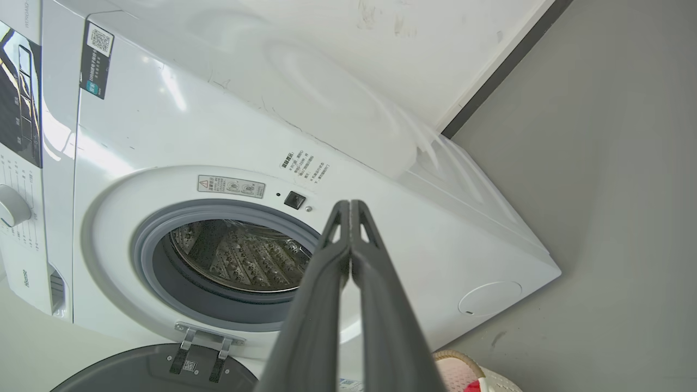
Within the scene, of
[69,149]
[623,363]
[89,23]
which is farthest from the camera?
[623,363]

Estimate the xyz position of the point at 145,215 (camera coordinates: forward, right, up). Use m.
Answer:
(0.365, -0.279, -0.031)

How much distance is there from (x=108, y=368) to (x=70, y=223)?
0.286m

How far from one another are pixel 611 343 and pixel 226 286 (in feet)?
2.297

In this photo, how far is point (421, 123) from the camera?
31.31 inches

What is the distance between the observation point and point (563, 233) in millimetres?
500

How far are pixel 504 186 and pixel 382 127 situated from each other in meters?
0.399

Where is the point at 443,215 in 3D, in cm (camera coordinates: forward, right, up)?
(35.5, 12.8, -3.0)

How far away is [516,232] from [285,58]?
50.7 centimetres

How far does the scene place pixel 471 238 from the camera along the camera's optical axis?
15.08 inches

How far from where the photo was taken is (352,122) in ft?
1.329

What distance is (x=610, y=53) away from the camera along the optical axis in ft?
1.806

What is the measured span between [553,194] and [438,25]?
54.6 cm

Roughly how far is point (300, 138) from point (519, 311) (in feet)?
1.744

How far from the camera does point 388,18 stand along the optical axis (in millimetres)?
743

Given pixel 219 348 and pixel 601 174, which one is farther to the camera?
pixel 219 348

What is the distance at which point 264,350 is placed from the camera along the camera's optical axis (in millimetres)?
589

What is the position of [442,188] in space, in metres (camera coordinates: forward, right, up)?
(0.410, 0.147, 0.007)

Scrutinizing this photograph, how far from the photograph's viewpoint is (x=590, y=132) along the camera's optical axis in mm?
530

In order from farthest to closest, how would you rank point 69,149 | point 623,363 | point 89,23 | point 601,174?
1. point 601,174
2. point 623,363
3. point 69,149
4. point 89,23

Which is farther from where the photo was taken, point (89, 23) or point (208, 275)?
point (208, 275)

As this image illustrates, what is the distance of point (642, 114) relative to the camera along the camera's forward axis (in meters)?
0.454

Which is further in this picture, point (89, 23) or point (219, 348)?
point (219, 348)
